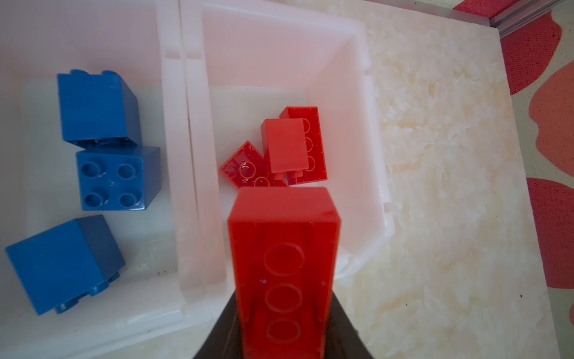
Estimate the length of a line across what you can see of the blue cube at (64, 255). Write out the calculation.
Real span: about 4.0 cm
Edge pixels: (52, 228), (84, 295)
Apparent span = sqrt((84 - 52)^2 + (295 - 228)^2) = 74 px
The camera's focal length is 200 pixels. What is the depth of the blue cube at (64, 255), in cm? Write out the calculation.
Depth = focal length * real span / apparent span = 200 * 4.0 / 74 = 10.8 cm
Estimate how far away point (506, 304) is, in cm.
28.6
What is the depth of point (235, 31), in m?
0.122
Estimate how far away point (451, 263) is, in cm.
25.9
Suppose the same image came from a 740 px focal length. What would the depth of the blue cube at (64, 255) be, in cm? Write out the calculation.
Depth = focal length * real span / apparent span = 740 * 4.0 / 74 = 40.0 cm
